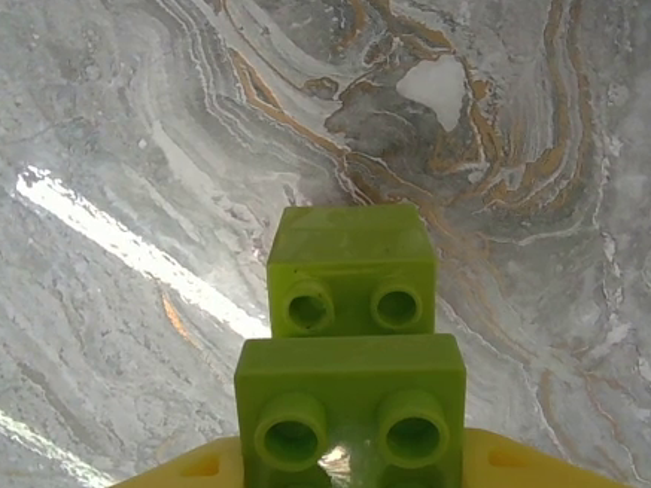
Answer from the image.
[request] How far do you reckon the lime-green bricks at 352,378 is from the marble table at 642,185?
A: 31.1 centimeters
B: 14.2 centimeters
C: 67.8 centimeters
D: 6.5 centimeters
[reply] B: 14.2 centimeters
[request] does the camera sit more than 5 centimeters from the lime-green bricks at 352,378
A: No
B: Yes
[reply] B: Yes
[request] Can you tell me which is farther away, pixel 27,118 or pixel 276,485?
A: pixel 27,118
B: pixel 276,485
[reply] A: pixel 27,118
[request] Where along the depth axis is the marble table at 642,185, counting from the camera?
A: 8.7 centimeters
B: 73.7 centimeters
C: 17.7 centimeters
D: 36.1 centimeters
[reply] C: 17.7 centimeters
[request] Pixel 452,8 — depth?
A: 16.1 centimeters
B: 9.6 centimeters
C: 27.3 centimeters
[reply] A: 16.1 centimeters
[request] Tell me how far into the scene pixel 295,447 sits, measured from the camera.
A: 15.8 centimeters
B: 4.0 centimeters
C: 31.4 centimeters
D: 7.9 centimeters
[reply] D: 7.9 centimeters
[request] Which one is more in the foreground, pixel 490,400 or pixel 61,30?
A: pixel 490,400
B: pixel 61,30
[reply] B: pixel 61,30
